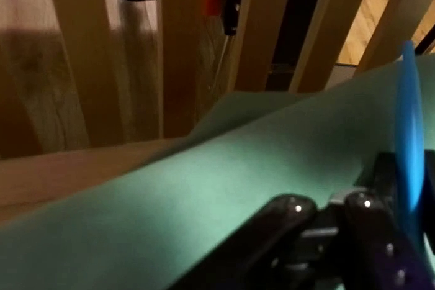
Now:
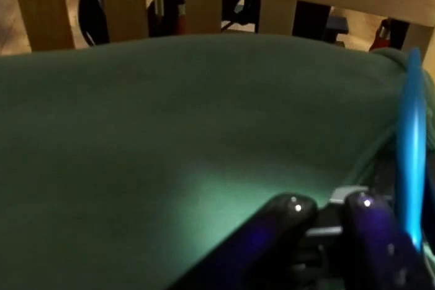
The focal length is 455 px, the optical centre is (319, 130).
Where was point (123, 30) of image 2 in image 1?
[262, 19]
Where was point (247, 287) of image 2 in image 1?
on the gripper
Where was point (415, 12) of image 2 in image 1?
out of view
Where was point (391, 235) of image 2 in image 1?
on the gripper
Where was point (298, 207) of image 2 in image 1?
on the gripper
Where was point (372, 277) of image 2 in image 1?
on the gripper
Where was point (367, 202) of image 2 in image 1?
on the gripper
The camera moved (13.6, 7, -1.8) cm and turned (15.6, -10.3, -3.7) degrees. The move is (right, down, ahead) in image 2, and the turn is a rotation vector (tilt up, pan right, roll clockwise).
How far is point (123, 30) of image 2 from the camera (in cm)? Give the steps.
Same point in image 1: (262, 19)
Lens distortion: small
Corrected for the turn = (262, 19) rotated by (-15.6, 10.3, 3.7) degrees = (348, 145)
Shift in x = 348 - 123 = 225 px
Pixels from centre = 348 - 319 = 29 px
Depth = (focal length · move right - pixels from centre · move ahead) / shift = (455 · 13.6 - 29 · (-1.8)) / 225 = (6188 - (-52.2)) / 225 = 6240.2 / 225 = 27.7 cm
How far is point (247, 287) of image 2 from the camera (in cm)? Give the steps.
Same point in image 1: it moves with the camera, so can't triangulate
Depth ≈ 9.1 cm
